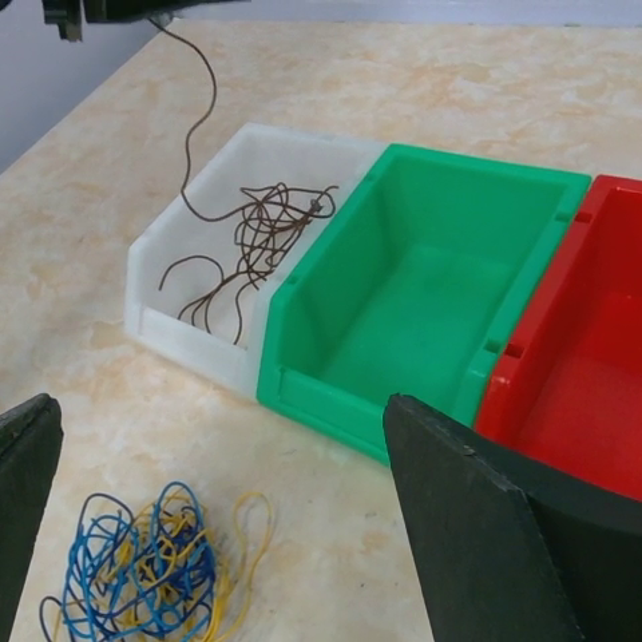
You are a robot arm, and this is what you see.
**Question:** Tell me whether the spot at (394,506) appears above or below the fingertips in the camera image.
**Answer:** below

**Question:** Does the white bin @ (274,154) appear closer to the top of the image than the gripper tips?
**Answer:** yes

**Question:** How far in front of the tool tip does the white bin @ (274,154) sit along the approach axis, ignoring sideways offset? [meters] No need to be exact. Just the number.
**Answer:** 0.29

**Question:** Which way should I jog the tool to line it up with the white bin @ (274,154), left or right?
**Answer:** right

